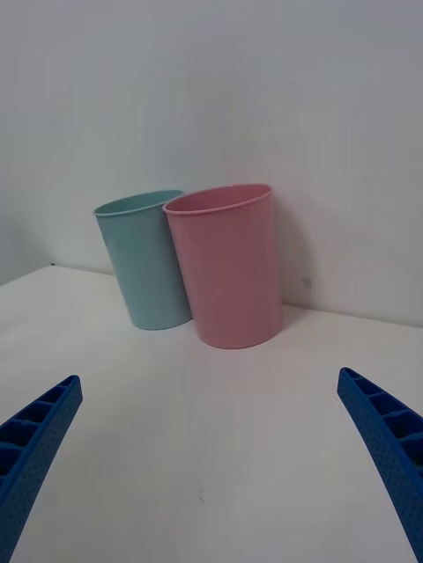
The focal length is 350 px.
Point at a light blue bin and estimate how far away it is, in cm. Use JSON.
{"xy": [145, 260], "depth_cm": 57.0}
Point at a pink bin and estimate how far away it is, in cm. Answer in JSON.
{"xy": [229, 264], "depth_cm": 47.6}
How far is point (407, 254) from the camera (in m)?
0.471
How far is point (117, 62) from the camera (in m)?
0.628
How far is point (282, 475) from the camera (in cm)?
33.3
